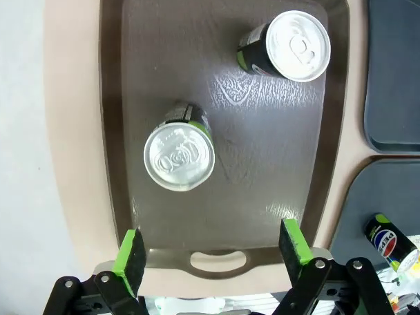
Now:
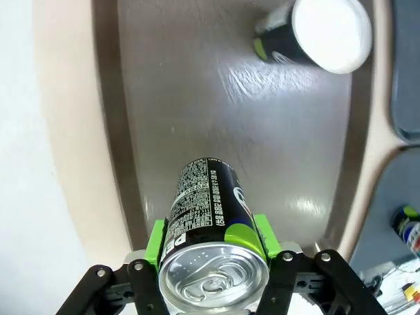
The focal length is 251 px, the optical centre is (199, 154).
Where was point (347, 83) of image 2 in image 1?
[321, 95]
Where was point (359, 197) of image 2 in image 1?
[331, 201]
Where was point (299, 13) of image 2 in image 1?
[272, 34]
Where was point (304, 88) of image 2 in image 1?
[281, 97]
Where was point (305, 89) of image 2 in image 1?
[281, 98]
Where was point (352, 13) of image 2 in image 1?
[319, 34]
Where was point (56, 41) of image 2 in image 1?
[63, 40]
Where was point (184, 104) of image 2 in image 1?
[172, 105]
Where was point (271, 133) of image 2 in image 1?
[249, 136]
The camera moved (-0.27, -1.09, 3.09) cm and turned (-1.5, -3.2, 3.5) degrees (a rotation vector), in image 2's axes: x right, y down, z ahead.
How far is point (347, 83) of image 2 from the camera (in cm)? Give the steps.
In image 1: (321, 95)
Lens distortion: too large to triangulate
Estimated depth ≈ 24.1 cm
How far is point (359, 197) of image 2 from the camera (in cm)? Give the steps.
In image 1: (331, 201)
Lens distortion: too large to triangulate
Estimated depth ≈ 30.3 cm
